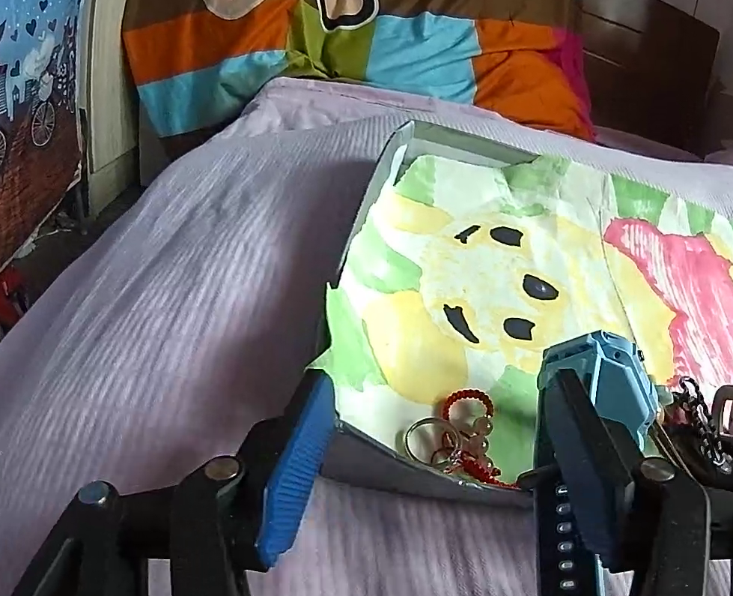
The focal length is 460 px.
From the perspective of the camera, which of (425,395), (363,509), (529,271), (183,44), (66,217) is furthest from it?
(66,217)

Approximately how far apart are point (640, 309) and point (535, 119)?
911 millimetres

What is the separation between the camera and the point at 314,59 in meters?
1.01

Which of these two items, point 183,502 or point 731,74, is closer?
point 183,502

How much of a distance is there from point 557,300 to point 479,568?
0.16 metres

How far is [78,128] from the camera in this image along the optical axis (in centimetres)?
88.1

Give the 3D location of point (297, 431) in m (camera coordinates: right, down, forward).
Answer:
(-0.015, 0.028, 0.094)

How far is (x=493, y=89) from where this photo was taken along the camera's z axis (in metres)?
1.01

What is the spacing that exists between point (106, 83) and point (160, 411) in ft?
3.82

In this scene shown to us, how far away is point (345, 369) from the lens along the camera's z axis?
146 millimetres

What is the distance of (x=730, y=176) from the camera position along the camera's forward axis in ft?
1.32

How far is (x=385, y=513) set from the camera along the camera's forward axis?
0.460 ft

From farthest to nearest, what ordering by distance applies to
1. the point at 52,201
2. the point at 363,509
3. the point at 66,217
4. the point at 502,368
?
the point at 66,217 > the point at 52,201 > the point at 502,368 > the point at 363,509

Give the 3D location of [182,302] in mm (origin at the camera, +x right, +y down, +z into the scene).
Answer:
(-79, 3, 185)

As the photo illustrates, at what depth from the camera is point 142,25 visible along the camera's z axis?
0.92m

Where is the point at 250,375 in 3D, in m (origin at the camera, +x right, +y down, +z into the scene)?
(-0.043, 0.028, 0.163)

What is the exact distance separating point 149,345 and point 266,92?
0.89 m

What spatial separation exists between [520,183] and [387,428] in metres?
0.22

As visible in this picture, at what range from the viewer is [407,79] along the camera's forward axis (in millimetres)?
998

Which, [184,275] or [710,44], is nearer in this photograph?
[184,275]

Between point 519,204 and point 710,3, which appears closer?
point 519,204

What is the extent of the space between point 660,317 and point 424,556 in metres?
0.22

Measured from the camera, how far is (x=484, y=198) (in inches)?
11.78
